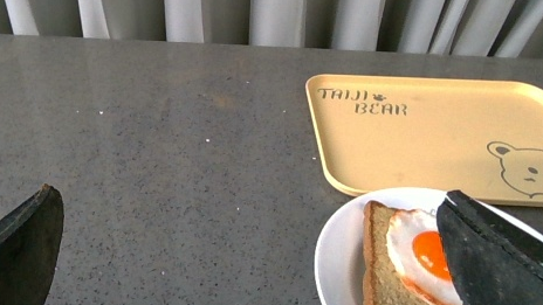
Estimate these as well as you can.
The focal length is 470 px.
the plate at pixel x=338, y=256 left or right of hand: Right
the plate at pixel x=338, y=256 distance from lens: 35 centimeters
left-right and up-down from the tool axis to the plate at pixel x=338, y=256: Right: 9 centimeters / down: 21 centimeters
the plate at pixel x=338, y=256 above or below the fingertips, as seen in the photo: Below
